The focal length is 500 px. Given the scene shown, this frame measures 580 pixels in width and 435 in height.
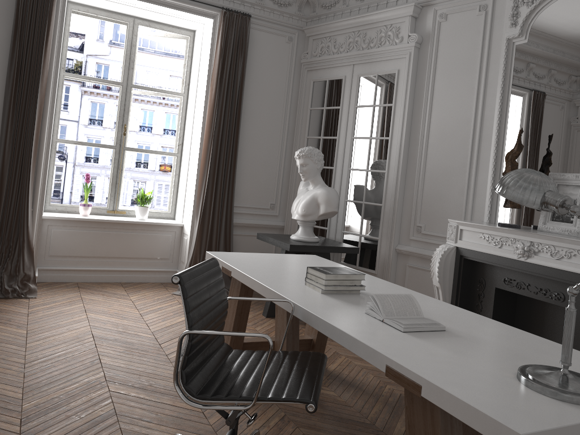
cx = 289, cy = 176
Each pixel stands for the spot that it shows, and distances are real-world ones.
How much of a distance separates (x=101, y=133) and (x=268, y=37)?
13.1 ft

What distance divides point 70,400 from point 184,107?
3.97 metres

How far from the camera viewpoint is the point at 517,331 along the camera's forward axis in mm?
2246

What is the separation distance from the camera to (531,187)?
1.71 metres

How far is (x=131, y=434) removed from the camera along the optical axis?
244cm

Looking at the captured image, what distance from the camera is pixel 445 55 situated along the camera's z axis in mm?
4637

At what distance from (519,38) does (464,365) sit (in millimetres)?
3168

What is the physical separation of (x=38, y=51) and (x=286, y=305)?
3752mm

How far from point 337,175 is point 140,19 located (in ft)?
9.65

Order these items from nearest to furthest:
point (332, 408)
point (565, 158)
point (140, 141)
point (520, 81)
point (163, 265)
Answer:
point (332, 408) → point (565, 158) → point (520, 81) → point (163, 265) → point (140, 141)

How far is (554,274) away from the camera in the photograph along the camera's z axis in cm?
316

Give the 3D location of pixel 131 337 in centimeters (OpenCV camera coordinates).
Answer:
(-120, 122, 380)

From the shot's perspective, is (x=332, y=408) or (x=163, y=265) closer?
(x=332, y=408)

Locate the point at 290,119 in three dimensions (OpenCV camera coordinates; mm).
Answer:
(10, -693, 6022)

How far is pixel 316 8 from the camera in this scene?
5927 mm

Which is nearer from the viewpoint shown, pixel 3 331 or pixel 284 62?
pixel 3 331

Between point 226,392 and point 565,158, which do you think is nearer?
point 226,392

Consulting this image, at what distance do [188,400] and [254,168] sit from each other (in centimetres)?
415

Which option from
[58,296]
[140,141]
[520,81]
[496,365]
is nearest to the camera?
[496,365]

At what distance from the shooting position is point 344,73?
548cm

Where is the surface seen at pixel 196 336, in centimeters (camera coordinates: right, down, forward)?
(-35, 60, 187)

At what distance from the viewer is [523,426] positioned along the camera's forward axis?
128cm

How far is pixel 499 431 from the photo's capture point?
4.24 ft
